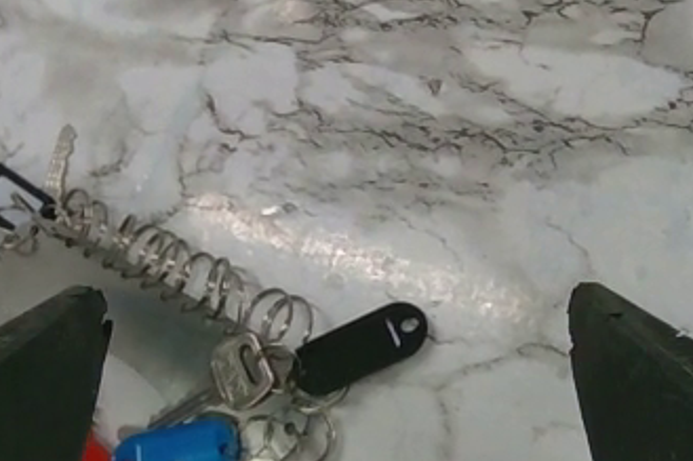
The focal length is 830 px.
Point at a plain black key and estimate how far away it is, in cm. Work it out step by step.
Pixel: (361, 346)
Endpoints: (289, 381), (427, 317)
Apparent span = √((427 − 289)² + (381 − 317)²) = 152 px
Actual span ≈ 5.1 cm
Distance = focal length × actual span ÷ apparent span = 830 × 5.1 ÷ 152 = 27.8 cm
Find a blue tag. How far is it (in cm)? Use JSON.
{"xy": [173, 459], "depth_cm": 28.1}
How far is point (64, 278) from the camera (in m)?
0.33
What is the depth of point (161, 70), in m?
0.34
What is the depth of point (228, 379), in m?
0.29
